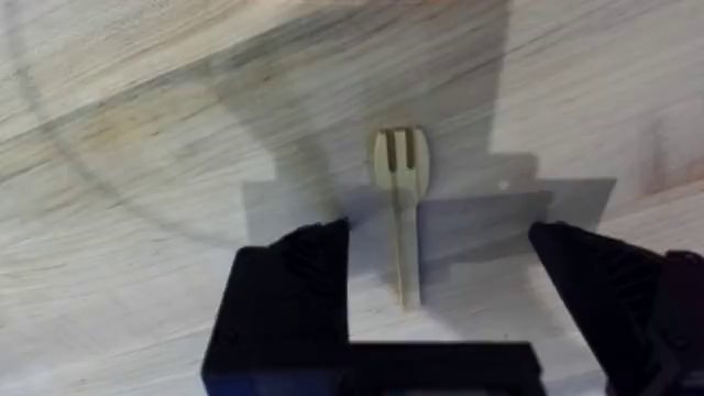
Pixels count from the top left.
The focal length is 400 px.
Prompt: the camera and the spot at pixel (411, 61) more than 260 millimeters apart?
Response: No.

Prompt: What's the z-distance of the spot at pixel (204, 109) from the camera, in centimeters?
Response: Approx. 17.2 centimeters.

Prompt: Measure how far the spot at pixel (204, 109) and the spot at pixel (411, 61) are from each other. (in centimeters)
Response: Approx. 9.1 centimeters.

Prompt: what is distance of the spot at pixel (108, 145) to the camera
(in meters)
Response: Approx. 0.179 meters.

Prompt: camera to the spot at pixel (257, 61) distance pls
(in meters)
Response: Approx. 0.163 meters.

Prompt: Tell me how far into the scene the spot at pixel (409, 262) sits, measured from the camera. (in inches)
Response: Approx. 8.7 inches.

